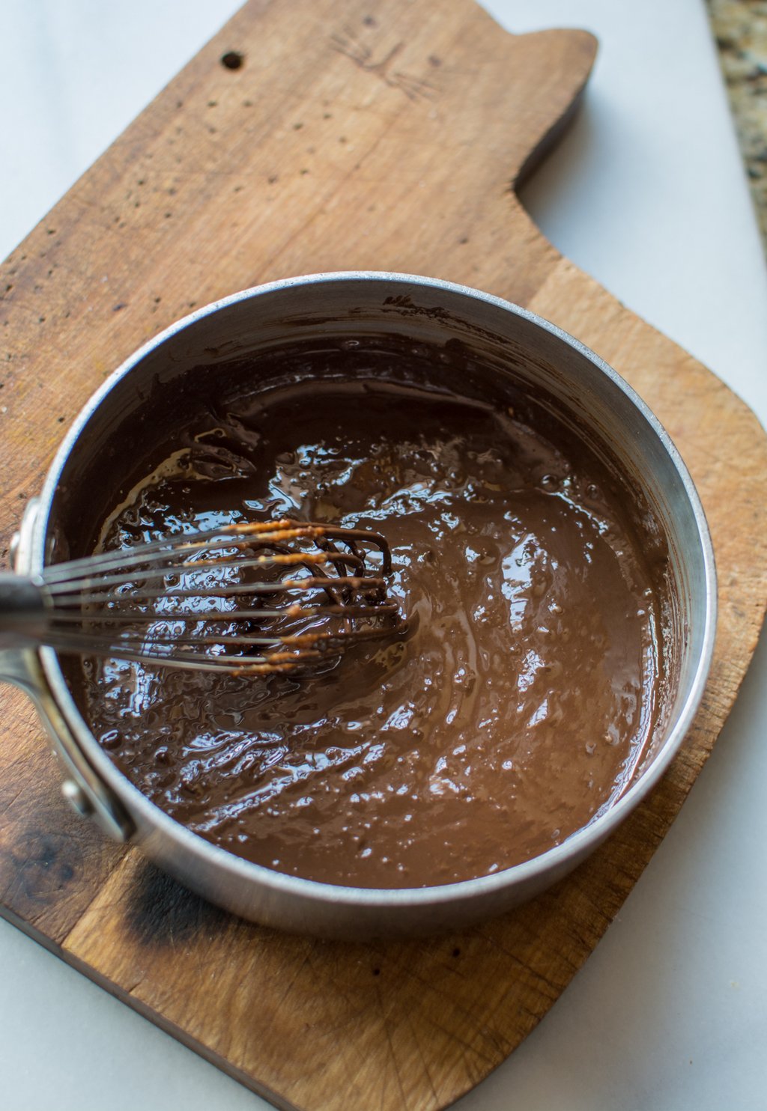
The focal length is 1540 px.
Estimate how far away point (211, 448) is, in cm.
48.5
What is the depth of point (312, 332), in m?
0.48
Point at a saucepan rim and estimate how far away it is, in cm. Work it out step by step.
Pixel: (353, 892)
Endpoints: (64, 448), (642, 798)
Size in the image = √((642 − 64)² + (798 − 448)²) = 676 px
Physical size ≈ 16.9 cm
Depth = focal length × physical size ÷ size in the image = 1540 × 16.9 ÷ 676 = 38.5 cm
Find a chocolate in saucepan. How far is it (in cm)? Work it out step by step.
Pixel: (466, 590)
Endpoints: (328, 346), (461, 879)
Size in the image = √((461 − 328)² + (879 − 346)²) = 549 px
Physical size ≈ 16.5 cm
Depth = focal length × physical size ÷ size in the image = 1540 × 16.5 ÷ 549 = 46.3 cm
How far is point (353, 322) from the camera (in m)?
0.48
